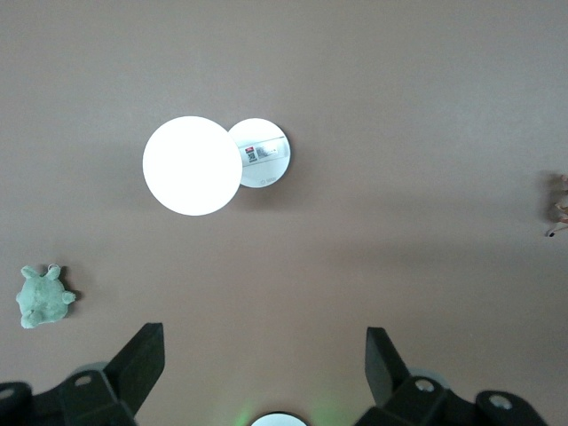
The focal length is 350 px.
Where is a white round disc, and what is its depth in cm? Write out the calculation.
Location: (192, 164)
Edge pixels: (192, 116), (192, 215)
Apparent size = 215 - 116 = 99 px
True size ≈ 11.6 cm
Depth = focal length × true size / apparent size = 350 × 11.6 / 99 = 41.0 cm
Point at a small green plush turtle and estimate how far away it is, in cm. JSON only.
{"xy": [44, 299], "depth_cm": 65.8}
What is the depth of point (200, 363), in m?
0.705
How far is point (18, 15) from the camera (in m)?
0.599
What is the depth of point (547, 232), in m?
0.625
